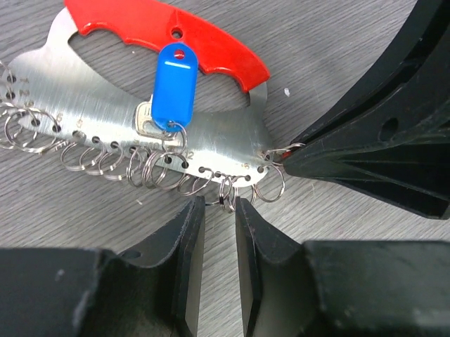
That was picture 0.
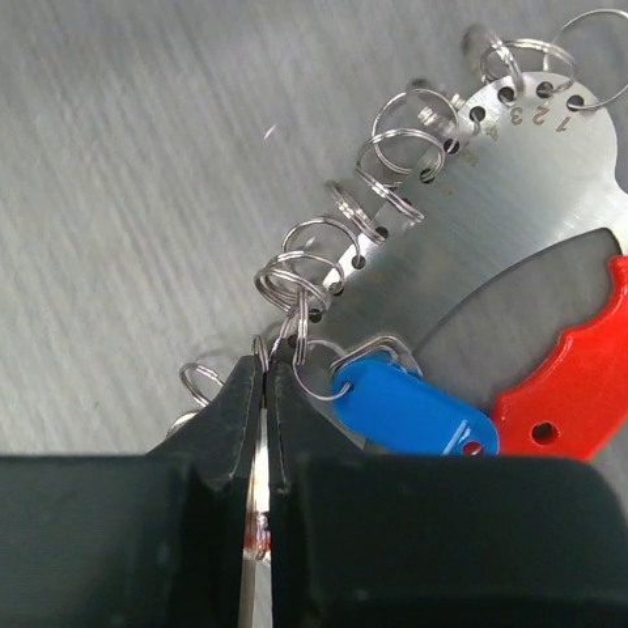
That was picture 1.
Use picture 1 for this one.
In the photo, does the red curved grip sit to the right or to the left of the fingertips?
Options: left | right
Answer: right
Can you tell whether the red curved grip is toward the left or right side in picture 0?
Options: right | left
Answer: left
